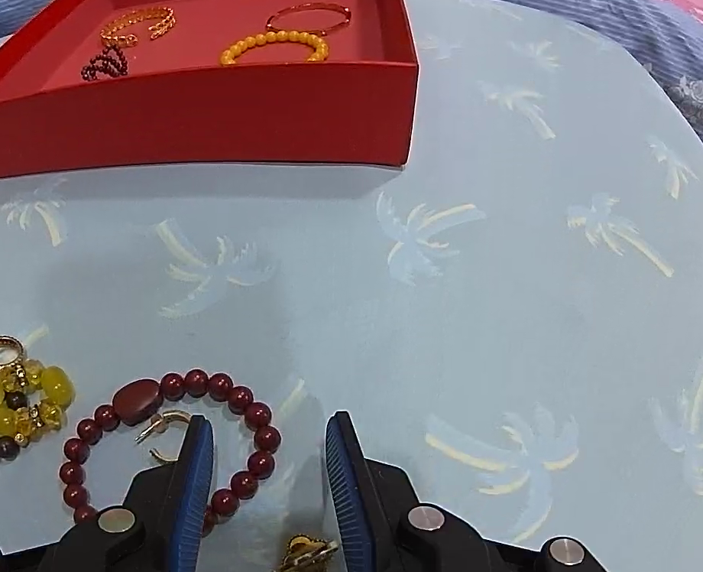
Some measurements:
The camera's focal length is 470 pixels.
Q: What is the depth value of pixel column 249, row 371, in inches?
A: 5.8
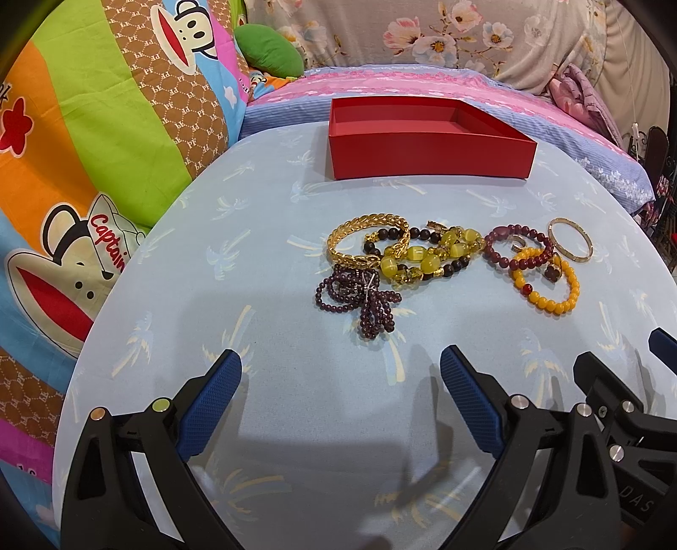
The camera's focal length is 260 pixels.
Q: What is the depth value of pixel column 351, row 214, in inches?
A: 8.5
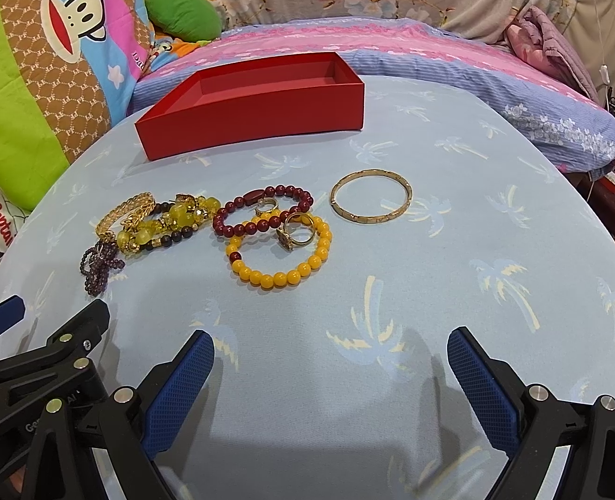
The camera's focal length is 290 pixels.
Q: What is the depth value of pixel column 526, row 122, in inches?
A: 16.9
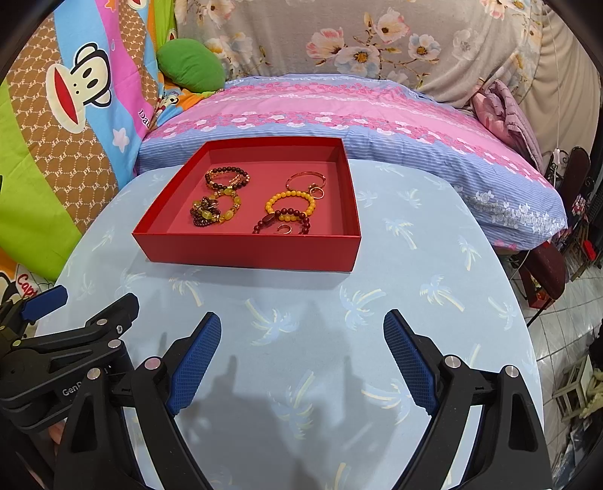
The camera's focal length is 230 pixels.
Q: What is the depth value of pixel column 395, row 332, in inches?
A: 3.9
